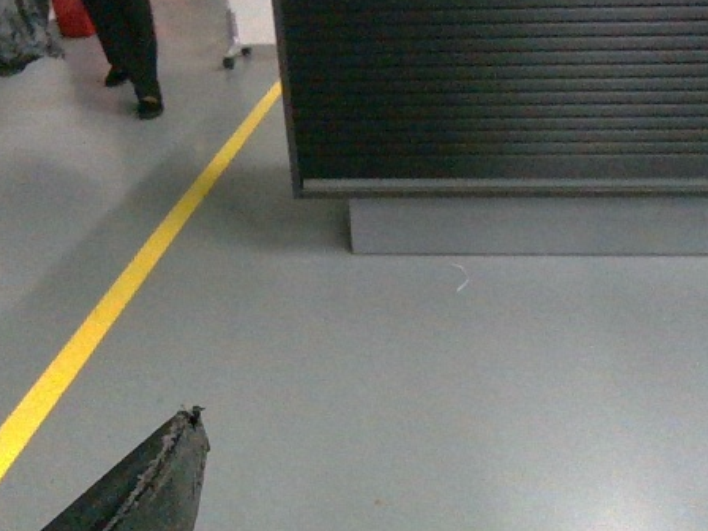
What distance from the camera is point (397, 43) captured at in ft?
3.45

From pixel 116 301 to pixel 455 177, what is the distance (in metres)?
0.67

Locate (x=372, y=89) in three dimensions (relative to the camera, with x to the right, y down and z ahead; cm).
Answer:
(3.2, -30.3, 109.4)

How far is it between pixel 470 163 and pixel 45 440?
2.643 feet

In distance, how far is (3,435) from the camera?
0.94m

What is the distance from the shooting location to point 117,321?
45.69 inches

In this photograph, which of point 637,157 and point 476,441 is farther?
point 637,157

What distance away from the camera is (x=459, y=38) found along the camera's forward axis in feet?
3.39

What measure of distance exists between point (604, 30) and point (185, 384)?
2.868 feet

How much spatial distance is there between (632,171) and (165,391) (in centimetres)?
87.8

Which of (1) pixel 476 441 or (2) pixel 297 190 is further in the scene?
(2) pixel 297 190

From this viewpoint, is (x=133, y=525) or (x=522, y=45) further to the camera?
(x=522, y=45)

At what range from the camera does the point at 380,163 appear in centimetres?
115.7

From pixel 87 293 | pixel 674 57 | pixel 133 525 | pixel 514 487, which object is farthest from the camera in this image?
pixel 87 293

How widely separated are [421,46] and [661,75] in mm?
404

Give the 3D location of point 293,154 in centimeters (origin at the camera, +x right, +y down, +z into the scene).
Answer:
(-11.0, -20.5, 117.6)

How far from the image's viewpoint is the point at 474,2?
100.4 cm

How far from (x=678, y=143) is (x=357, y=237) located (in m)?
0.62

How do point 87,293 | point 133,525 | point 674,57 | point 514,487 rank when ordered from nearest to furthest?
point 133,525 → point 514,487 → point 674,57 → point 87,293

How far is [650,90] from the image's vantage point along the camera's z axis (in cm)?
103.6

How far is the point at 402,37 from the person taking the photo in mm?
1045

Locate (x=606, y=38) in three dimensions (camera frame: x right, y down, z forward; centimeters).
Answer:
(41.0, -37.0, 100.6)

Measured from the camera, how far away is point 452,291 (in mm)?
1184
